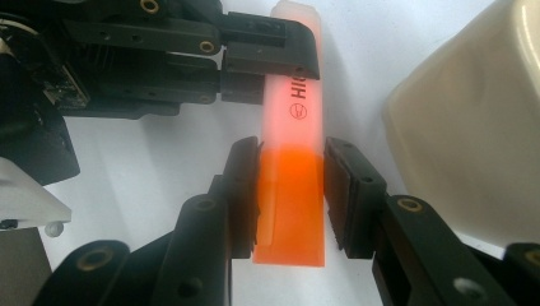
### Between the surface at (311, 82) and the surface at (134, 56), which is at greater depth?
The surface at (134, 56).

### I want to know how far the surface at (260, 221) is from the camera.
85 mm.

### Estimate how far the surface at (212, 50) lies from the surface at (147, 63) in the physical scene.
50 mm.

